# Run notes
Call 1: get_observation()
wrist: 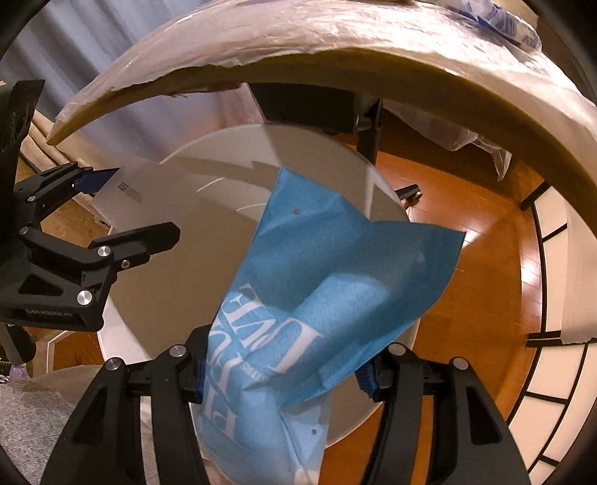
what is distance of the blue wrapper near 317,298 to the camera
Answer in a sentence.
It's 2.7 inches away.
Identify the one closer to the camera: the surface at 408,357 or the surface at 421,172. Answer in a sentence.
The surface at 408,357 is in front.
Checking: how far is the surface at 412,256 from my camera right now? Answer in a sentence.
The depth is 2.6 inches.
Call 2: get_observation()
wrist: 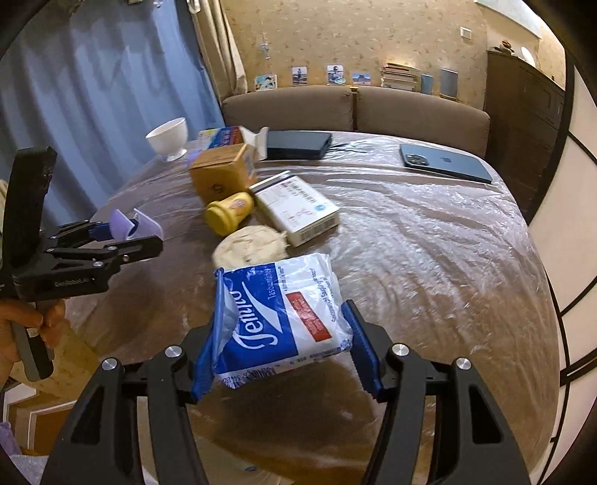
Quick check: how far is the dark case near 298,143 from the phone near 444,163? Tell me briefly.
Straight line: 8.0 inches.
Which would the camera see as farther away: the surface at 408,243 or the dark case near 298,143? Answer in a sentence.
The dark case near 298,143, it's more distant.
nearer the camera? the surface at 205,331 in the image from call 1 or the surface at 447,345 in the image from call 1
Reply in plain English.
Looks like the surface at 205,331 in the image from call 1.
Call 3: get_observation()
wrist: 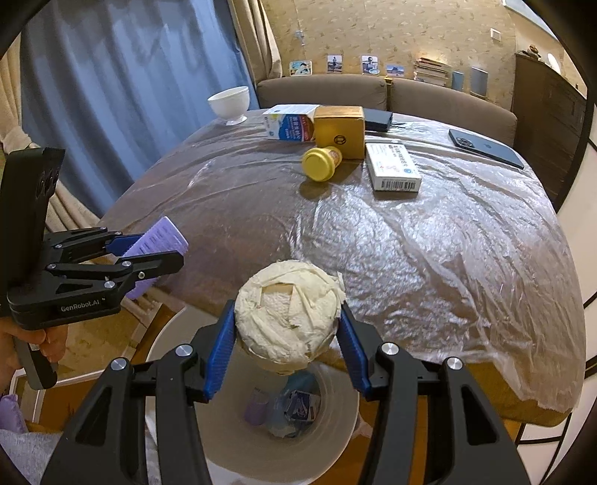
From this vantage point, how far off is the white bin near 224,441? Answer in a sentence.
The white bin near 224,441 sits about 10.0 inches away.
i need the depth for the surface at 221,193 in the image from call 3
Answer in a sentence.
The depth is 9.7 inches.
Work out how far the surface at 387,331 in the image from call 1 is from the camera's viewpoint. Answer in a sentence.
The depth is 2.6 inches.
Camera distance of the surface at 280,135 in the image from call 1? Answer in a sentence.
It's about 6.7 inches away.
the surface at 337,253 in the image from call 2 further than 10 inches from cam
No
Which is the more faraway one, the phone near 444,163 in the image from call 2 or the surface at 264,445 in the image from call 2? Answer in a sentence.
The phone near 444,163 in the image from call 2 sits farther back.
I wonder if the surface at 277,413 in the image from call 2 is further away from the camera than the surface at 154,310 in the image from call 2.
No
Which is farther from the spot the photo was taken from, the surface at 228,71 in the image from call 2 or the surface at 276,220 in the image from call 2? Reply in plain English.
Looks like the surface at 228,71 in the image from call 2.
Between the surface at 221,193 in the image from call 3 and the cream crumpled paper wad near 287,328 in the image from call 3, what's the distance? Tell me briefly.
Looks like 7.7 inches.
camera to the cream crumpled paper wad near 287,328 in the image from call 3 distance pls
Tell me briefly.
Roughly 3.8 inches.
